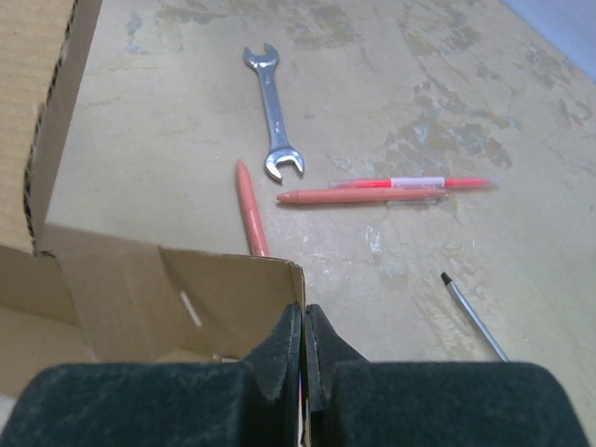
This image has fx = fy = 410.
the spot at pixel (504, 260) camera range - 32.1 centimetres
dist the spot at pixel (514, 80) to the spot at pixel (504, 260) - 23.4 centimetres
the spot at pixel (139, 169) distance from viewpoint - 33.6 centimetres
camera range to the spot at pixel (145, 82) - 38.8 centimetres
